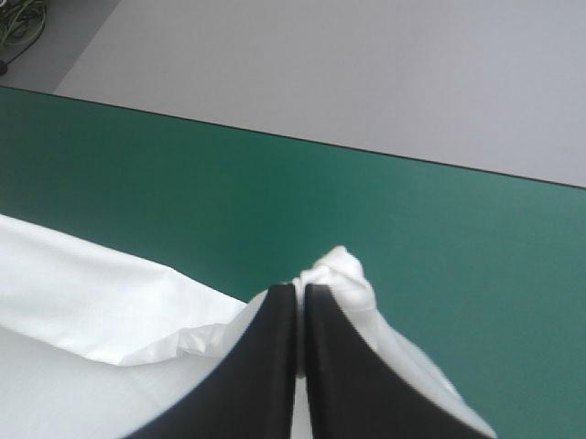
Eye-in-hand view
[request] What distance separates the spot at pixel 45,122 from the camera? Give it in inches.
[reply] It's about 19.6 inches away.
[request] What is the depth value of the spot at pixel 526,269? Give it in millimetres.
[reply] I'd estimate 310 millimetres.
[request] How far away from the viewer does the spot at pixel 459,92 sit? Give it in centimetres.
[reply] It's 40.0 centimetres away.
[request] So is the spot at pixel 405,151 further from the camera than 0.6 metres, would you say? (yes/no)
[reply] no
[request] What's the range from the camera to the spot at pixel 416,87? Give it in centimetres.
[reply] 41.3 centimetres, roughly.
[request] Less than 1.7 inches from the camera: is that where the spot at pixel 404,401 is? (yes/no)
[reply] no
